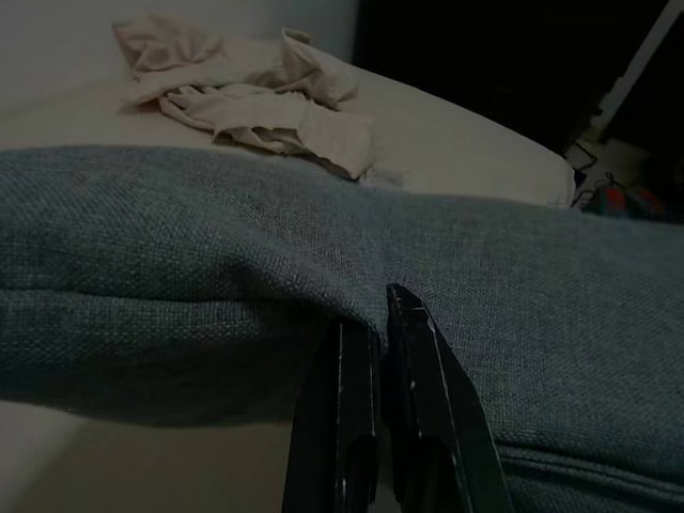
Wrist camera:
### Is it pixel (233, 42) or pixel (409, 356) that's farther from the camera? Answer in JSON.
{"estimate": "pixel (233, 42)"}

### Tell me how far into the scene the grey cloth @ (213, 266) sits, measured from the camera. Report lengths in inches. Round it. Answer in JSON.
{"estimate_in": 3}

### Distance between pixel (233, 42) and pixel (145, 314) please
Report lengths in inches. Round it. Answer in JSON.
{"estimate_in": 42}

### Estimate the real-world distance between pixel (430, 494) and the grey cloth @ (213, 266). Report lengths in inches. Round it. Answer in JSON.
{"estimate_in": 2}

